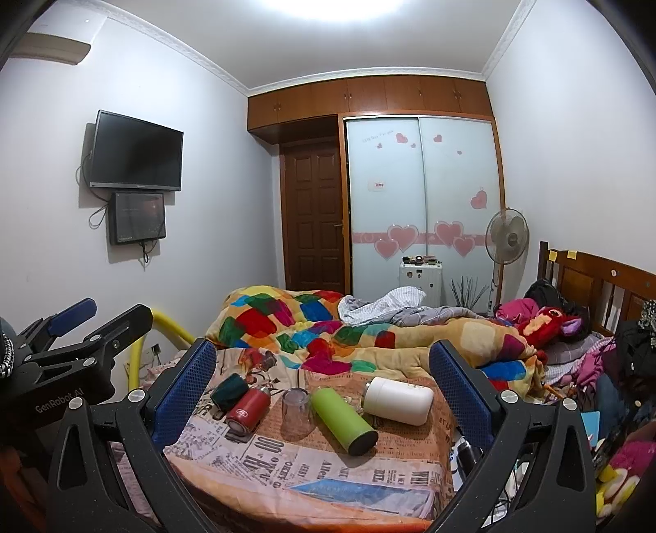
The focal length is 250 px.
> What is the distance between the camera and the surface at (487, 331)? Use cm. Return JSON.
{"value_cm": 70.5}
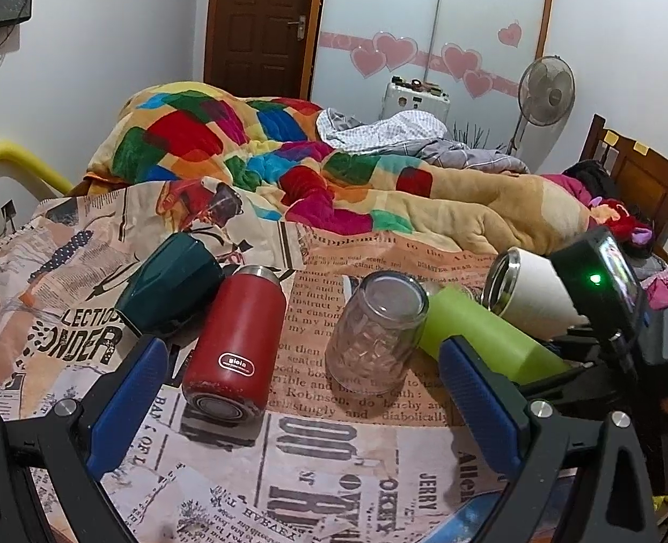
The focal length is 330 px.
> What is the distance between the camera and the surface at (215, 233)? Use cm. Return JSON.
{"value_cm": 45.2}
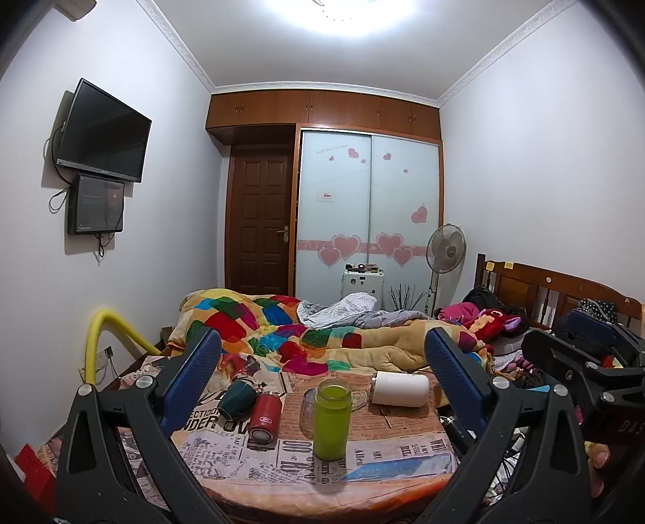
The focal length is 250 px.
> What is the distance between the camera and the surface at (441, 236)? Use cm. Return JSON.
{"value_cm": 187.7}
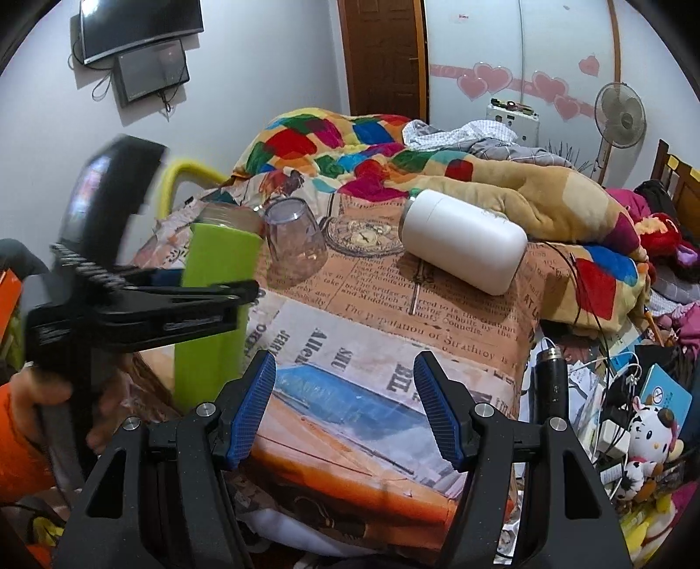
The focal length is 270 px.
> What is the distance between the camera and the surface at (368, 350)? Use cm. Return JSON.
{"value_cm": 26.0}
